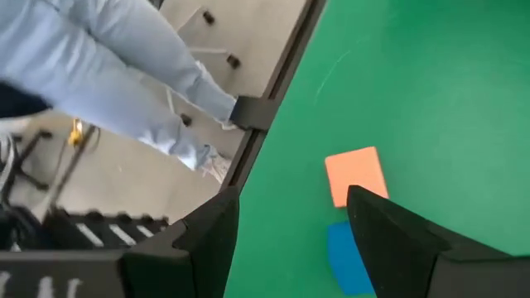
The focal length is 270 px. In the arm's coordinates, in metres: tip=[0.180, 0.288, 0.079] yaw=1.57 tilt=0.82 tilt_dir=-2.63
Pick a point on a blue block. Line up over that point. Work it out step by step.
Blue block: pixel (346, 247)
Going straight down, the gripper lands at: (337, 213)
Error right in the image ≈ 0.007 m
Error up in the image ≈ -0.021 m
Image right, in the arm's axes = (cos(yaw), sin(yaw)) = (cos(1.57), sin(1.57)) = (0.001, 1.000)
Image up, in the arm's axes = (-sin(yaw), cos(yaw)) = (-1.000, 0.001)
Move = error right * image right + error up * image up = 0.007 * (0.001, 1.000) + (-0.021) * (-1.000, 0.001) = (0.021, 0.007) m
Target = tip + move = (0.180, 0.288) + (0.021, 0.007) = (0.201, 0.295) m
Length of the move = sqrt(0.021^2 + 0.007^2) = 0.022 m
Lined up already (within 0.02 m)? 0.022 >= 0.02, so no
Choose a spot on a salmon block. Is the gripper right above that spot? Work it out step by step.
Salmon block: pixel (356, 175)
Going straight down, the gripper lands at: (337, 213)
Error right in the image ≈ 0.016 m
Error up in the image ≈ 0.019 m
Image right, in the arm's axes = (cos(yaw), sin(yaw)) = (cos(1.57), sin(1.57)) = (0.001, 1.000)
Image up, in the arm's axes = (-sin(yaw), cos(yaw)) = (-1.000, 0.001)
Move = error right * image right + error up * image up = 0.016 * (0.001, 1.000) + 0.019 * (-1.000, 0.001) = (-0.019, 0.016) m
Target = tip + move = (0.180, 0.288) + (-0.019, 0.016) = (0.161, 0.304) m
Length of the move = sqrt((-0.019)^2 + 0.016^2) = 0.025 m
Lined up (within 0.02 m)? 0.025 >= 0.02, so no
